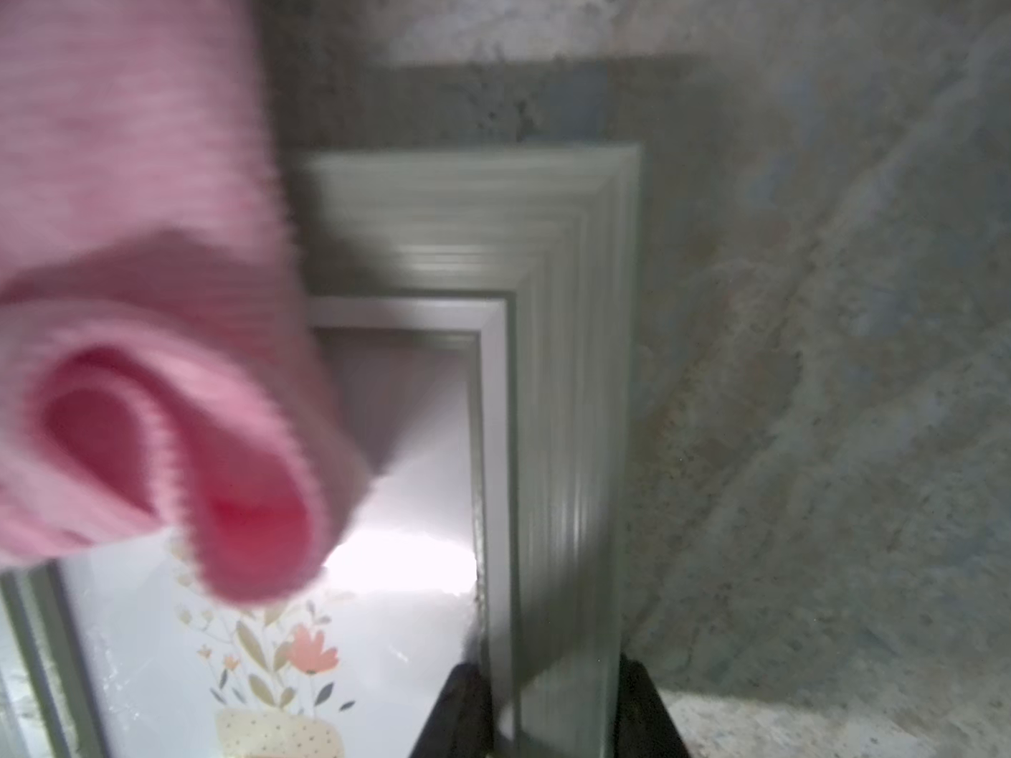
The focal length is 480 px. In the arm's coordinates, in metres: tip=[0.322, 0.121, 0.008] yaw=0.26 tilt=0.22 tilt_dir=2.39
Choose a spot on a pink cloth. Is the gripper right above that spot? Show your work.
Pink cloth: at (56, 163)
Going straight down, the gripper lands at: (537, 693)
Gap right in the image ≈ -0.058 m
Gap up in the image ≈ 0.087 m
Image right, in the arm's axes = (cos(yaw), sin(yaw)) = (cos(0.26), sin(0.26)) = (0.966, 0.257)
Image up, in the arm's axes = (-sin(yaw), cos(yaw)) = (-0.257, 0.966)
Move = gap right × image right + gap up × image up = -0.058 × (0.966, 0.257) + 0.087 × (-0.257, 0.966) = (-0.078, 0.069) m
New position = tip + move = (0.322, 0.121) + (-0.078, 0.069) = (0.244, 0.190) m
Length of the move = √((-0.078)² + 0.069²) = 0.104 m
Lined up (within 0.02 m)? 0.104 ≥ 0.02, so no
